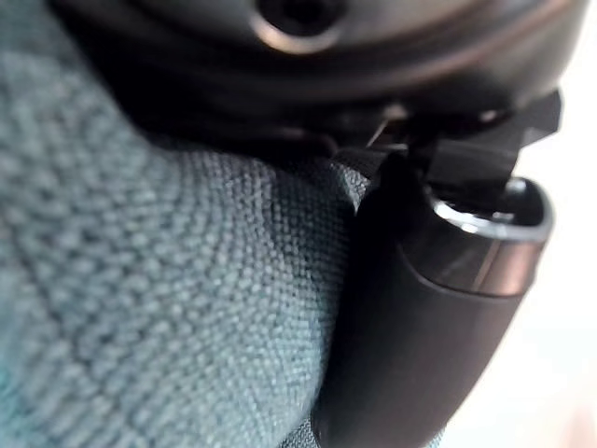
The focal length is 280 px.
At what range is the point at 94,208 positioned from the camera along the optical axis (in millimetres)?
40

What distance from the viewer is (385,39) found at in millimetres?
38

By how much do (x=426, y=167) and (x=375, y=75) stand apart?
0.02 m

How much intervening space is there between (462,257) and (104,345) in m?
0.06

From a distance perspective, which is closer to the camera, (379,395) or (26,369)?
(26,369)

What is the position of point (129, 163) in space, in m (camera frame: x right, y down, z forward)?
(-0.028, -0.012, 0.043)

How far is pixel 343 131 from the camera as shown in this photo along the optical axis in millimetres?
54

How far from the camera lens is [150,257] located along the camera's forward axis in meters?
0.04

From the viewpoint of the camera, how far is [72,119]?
38mm

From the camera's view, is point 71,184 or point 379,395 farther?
point 379,395

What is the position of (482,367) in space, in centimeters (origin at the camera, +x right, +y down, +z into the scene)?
(3.5, 2.6, 5.7)

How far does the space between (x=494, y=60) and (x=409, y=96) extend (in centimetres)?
1.2

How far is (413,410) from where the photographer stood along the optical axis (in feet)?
0.20

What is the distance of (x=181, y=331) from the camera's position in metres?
0.05

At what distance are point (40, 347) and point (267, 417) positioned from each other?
0.04 meters

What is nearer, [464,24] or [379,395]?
[464,24]

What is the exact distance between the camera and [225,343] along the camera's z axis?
0.05 metres

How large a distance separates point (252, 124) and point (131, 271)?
3.2 cm

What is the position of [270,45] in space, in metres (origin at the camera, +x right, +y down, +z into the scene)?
(-0.006, -0.027, 0.040)

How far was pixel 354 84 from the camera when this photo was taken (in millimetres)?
44
